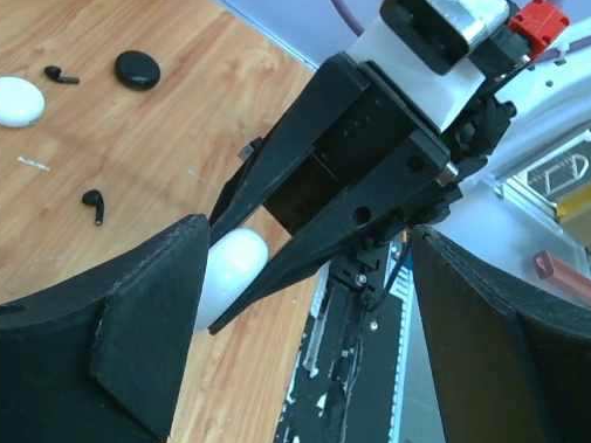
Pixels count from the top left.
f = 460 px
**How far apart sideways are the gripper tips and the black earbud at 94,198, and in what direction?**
192 millimetres to the left.

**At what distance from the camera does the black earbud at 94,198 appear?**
403 millimetres.

